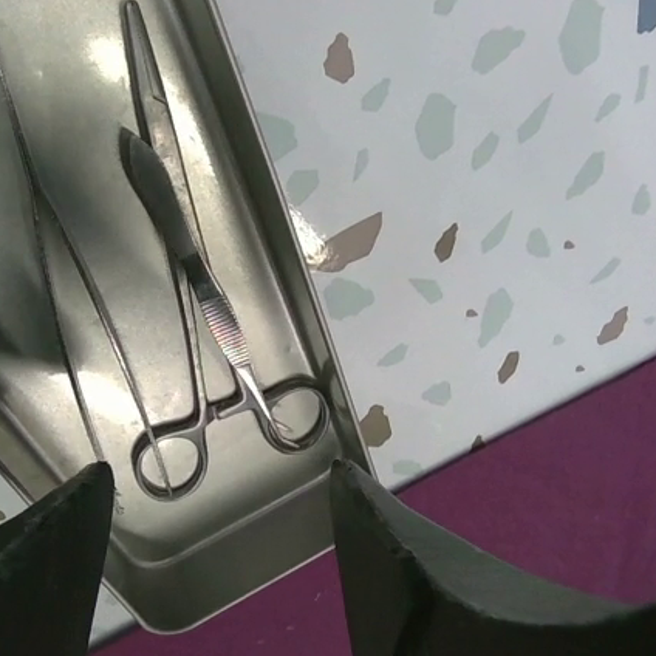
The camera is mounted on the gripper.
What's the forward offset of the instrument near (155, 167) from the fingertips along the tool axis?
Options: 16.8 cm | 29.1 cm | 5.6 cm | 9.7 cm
5.6 cm
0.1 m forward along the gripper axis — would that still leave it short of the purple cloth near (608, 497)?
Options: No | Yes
No
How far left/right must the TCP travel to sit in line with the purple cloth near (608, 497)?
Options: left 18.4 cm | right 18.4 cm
right 18.4 cm
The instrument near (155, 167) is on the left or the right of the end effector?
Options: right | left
left
